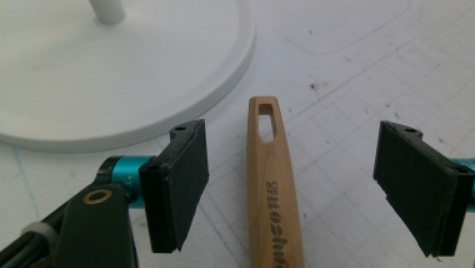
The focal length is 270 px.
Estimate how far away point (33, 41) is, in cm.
17.6
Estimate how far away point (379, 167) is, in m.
0.10
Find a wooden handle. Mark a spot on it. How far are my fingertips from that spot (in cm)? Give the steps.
Where the fingertips would meet: at (289, 140), depth ≈ 11.2 cm
Wooden handle: at (276, 252), depth ≈ 10.8 cm
Forward = object depth - fingertip depth = 10.8 - 11.2 = -0.4 cm
Right of the fingertips ≈ -0.6 cm
Down from the fingertips ≈ 4.5 cm
Distance = √(forward² + right² + down²) = √((-0.4)² + (-0.6)² + 4.5²) = 4.6 cm
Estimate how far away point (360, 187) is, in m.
0.15
